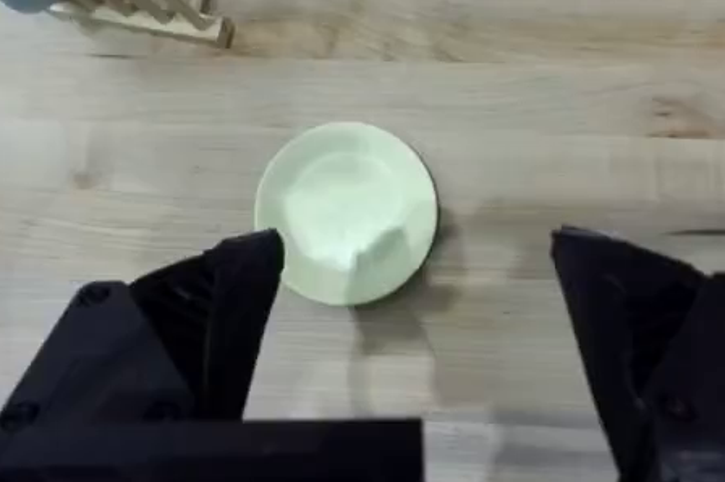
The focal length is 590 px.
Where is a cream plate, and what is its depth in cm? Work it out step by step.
Location: (350, 211)
Opposite edges: (307, 129), (389, 294)
Apparent size = √((389 − 307)² + (294 − 129)²) = 184 px
Physical size ≈ 11.6 cm
Depth = focal length × physical size ÷ apparent size = 590 × 11.6 ÷ 184 = 37.2 cm
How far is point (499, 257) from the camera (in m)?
0.369
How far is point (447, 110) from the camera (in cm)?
37.9
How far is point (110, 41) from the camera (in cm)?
39.7
